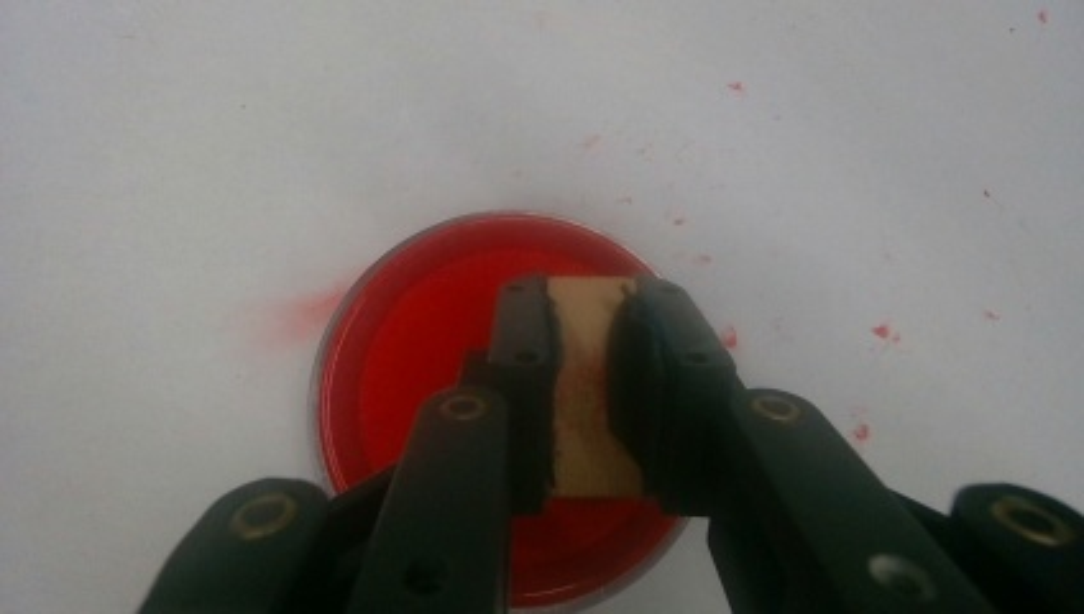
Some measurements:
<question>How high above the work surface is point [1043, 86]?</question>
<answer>Its height is 0.0 cm.</answer>
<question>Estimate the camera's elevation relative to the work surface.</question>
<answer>It's 12.3 cm up.</answer>
